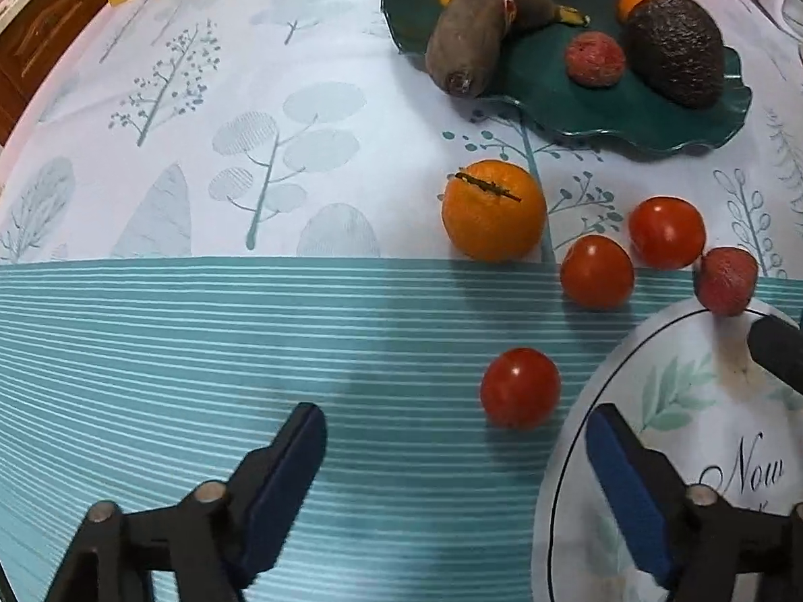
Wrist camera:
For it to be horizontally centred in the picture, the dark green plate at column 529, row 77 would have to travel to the left.
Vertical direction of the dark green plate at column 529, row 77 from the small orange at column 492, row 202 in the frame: up
